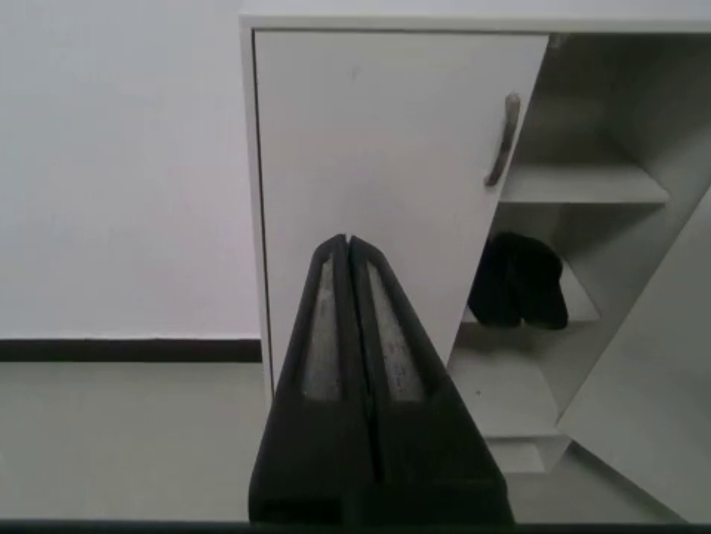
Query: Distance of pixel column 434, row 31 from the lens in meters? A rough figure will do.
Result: 0.42
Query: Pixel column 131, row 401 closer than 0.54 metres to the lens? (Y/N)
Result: N.
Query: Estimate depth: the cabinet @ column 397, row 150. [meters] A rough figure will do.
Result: 0.49
